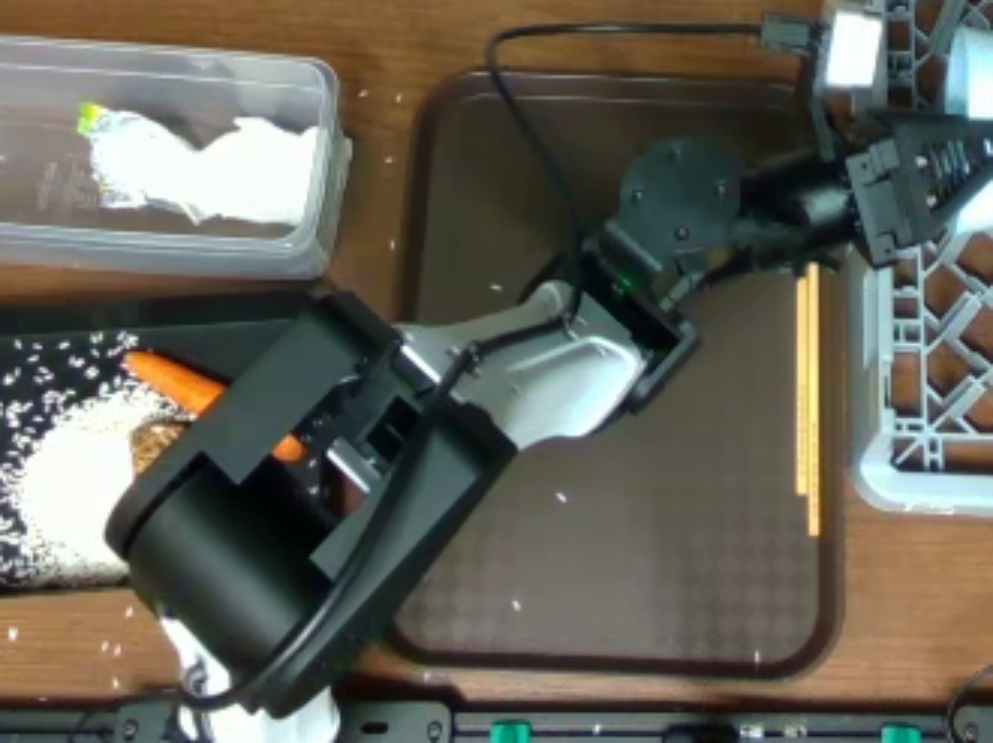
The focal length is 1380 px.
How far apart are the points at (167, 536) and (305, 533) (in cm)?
4.7
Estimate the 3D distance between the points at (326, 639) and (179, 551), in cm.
6.1
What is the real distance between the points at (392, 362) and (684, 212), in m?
0.168
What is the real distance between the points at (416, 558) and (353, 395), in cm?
6.9
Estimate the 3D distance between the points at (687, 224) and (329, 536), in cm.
22.3
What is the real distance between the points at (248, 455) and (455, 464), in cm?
7.4
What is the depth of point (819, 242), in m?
0.694
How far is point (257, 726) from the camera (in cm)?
57.8
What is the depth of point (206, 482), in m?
0.482
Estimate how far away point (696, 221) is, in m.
0.617
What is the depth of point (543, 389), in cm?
56.9
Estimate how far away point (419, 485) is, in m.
0.473
